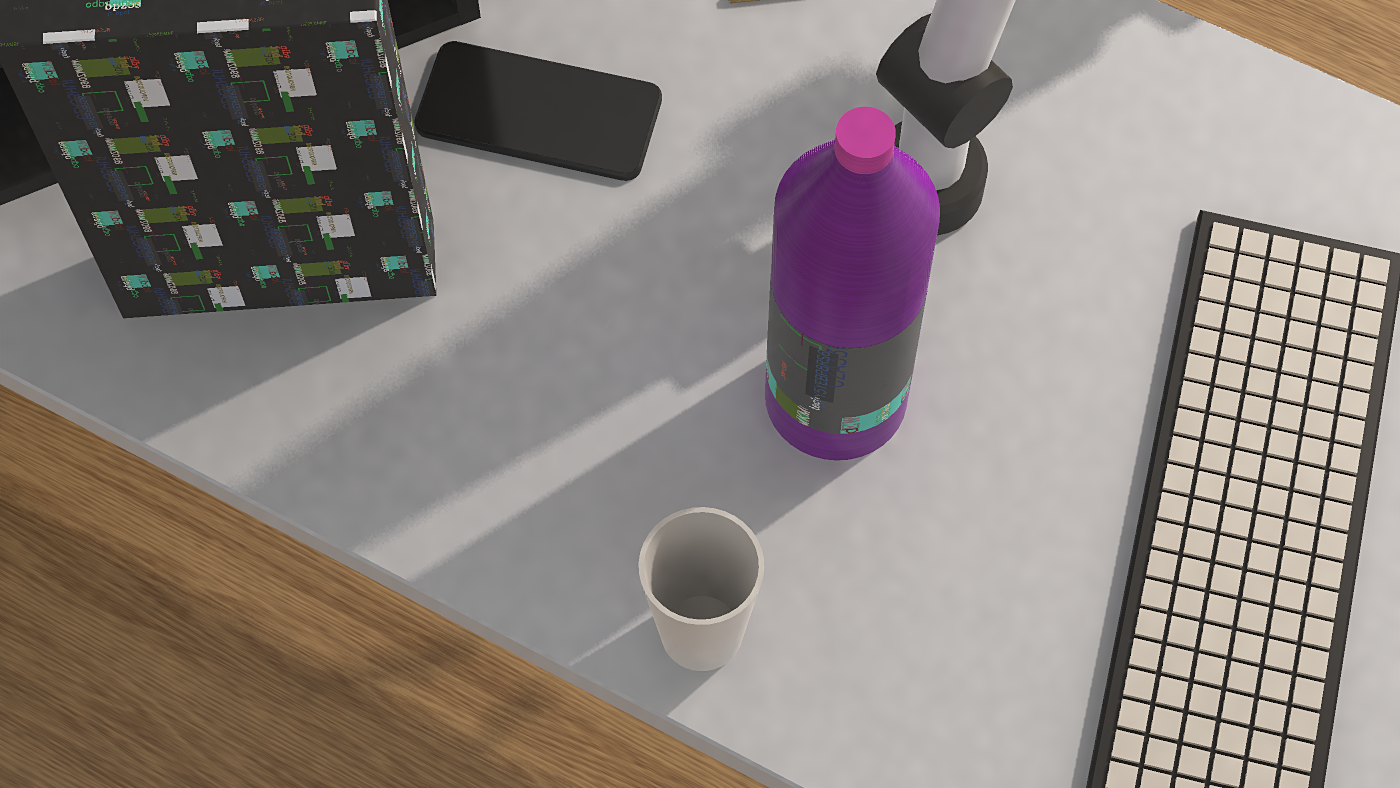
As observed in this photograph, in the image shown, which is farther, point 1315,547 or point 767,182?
point 767,182

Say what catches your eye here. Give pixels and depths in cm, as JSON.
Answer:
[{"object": "cup", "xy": [701, 584], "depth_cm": 143.2}, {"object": "keyboard", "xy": [1250, 514], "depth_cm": 145.2}]

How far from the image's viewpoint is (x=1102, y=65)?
160.6cm

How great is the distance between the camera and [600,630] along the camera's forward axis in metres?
1.440

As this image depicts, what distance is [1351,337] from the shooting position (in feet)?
4.926

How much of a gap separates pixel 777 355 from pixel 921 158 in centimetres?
17.5

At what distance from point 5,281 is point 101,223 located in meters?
0.153

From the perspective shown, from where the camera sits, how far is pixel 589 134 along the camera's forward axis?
157.5 cm

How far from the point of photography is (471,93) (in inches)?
62.52

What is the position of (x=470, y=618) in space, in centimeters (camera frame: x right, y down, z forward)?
(-13.6, 13.3, 144.6)

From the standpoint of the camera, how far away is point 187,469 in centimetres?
148.7

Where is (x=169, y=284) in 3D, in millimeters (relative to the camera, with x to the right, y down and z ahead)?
(-324, -67, 1492)

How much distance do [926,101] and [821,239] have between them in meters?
0.198

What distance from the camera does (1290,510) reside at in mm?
1453

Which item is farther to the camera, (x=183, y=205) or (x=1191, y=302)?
(x=1191, y=302)

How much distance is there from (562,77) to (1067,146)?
0.331 meters

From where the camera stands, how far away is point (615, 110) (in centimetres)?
158.2

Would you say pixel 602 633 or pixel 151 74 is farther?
pixel 602 633
